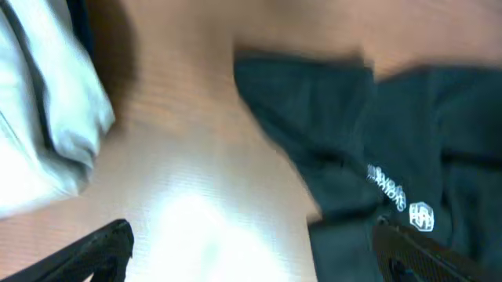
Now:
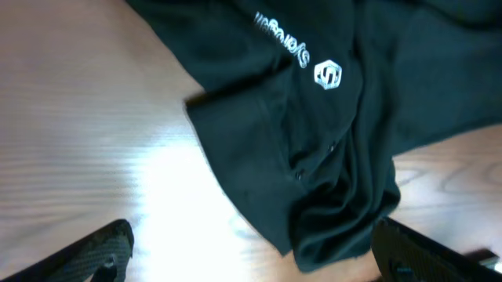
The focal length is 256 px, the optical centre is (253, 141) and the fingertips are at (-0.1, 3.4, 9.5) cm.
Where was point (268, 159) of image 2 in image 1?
[370, 278]
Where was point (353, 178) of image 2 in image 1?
out of view
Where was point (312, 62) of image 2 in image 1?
[407, 205]
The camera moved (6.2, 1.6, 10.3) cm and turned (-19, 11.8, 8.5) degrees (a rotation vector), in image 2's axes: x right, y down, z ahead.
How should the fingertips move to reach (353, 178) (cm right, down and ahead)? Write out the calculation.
In image 1: out of view, so can't triangulate
Estimated depth ≈ 26.1 cm
Right of the camera ≈ 10.3 cm
Down from the camera ≈ 3.9 cm
Offset = (right, down, depth) - fingertips = (10.3, 3.9, 26.1) - (-0.1, 3.4, 9.5) = (10.4, 0.5, 16.6) cm
Between the fingers? no
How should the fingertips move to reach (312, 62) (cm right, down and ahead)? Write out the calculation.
In image 1: (407, 205)
Lens distortion: small
Corrected for the turn = (407, 205) rotated by (19, -11.8, -8.5) degrees = (342, 100)
Shift in y = 100 - 62 = 38 px
Pixels from centre = 100 - 141 = -41 px
Depth = (focal length · move down - pixels from centre · move ahead) / shift = (256 · 1.6 - (-41) · 10.3) / 38 = (409.6 - (-422.3)) / 38 = 831.9 / 38 = 21.9 cm
Right of the camera = (x - centre x) · depth / focal length = (312 - 253) · 21.9 / 256 = 5.0 cm
Down from the camera = (y - centre y) · depth / focal length = (62 - 141) · 21.9 / 256 = -6.8 cm
Offset = (right, down, depth) - fingertips = (5.0, -6.8, 21.9) - (-0.1, 3.4, 9.5) = (5.1, -10.2, 12.4) cm
Between the fingers? no
